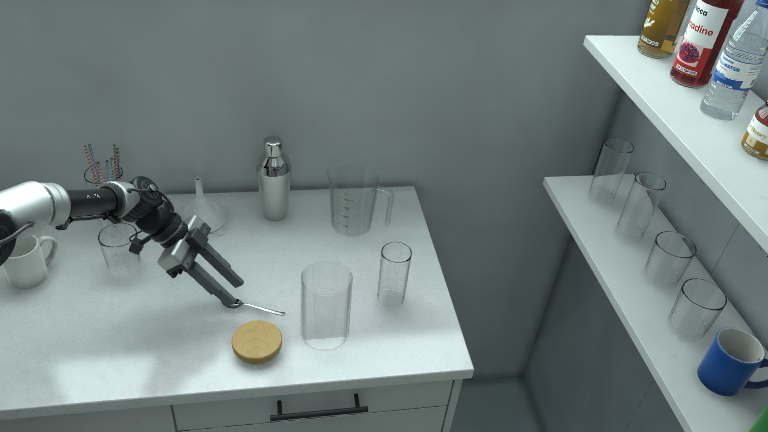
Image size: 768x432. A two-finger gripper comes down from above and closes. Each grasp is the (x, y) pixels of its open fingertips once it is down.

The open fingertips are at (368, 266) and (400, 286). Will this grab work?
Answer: No

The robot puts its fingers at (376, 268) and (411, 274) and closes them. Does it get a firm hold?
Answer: Yes

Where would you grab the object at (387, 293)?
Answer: [[377, 270], [413, 270]]

